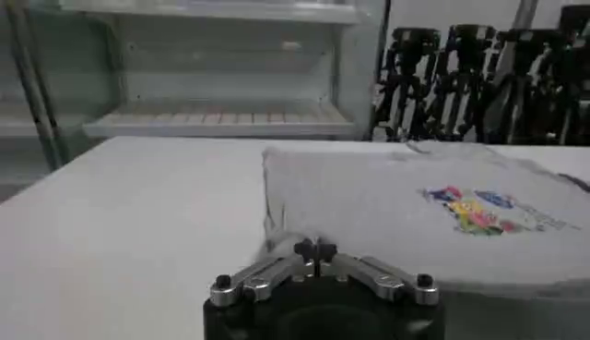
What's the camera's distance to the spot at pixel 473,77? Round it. Close to 1.2 m.
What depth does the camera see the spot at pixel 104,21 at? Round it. It's 1.1 m away.
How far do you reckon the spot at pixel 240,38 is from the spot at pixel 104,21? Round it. Around 0.5 m.
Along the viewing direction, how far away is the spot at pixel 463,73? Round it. I'd estimate 1.2 m.
